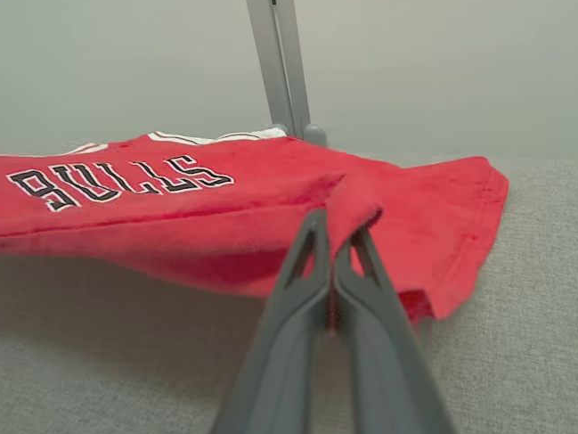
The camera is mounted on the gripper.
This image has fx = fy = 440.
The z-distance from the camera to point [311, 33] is 26.8 inches.
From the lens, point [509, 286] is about 10.2 inches away.
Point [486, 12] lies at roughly 22.9 inches from the camera.
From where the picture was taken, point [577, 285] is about 9.9 inches away.
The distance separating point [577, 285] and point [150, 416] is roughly 9.7 inches.
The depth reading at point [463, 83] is 25.7 inches.
